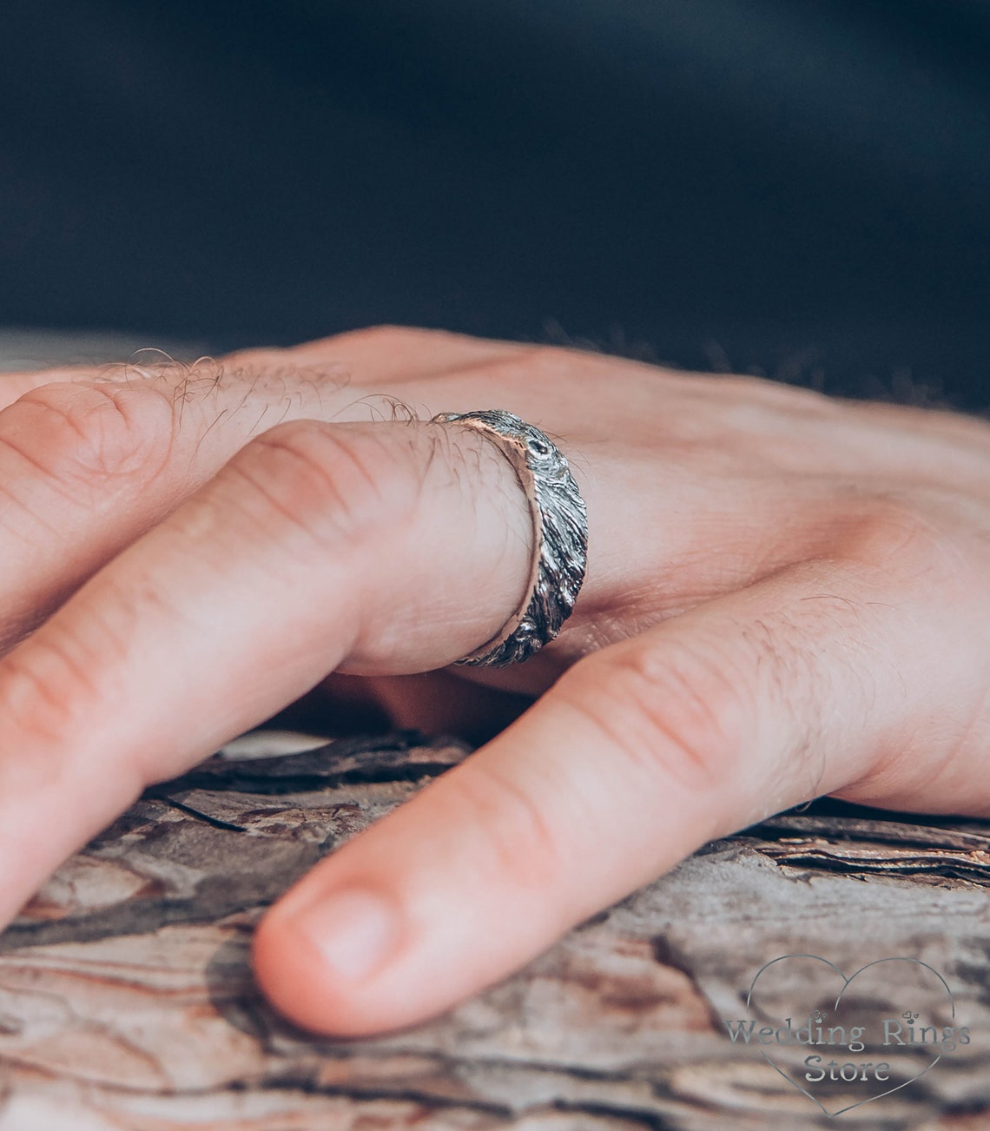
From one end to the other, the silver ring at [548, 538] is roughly 2 centimetres.
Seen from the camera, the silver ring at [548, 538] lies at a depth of 12 centimetres.
